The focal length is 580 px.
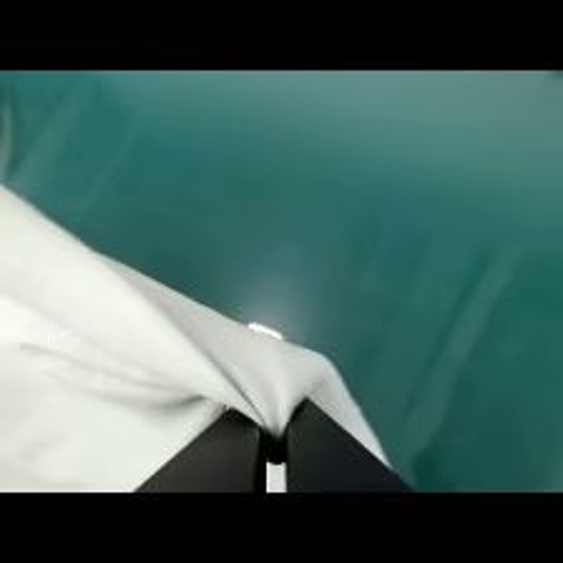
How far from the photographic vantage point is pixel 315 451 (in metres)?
0.122
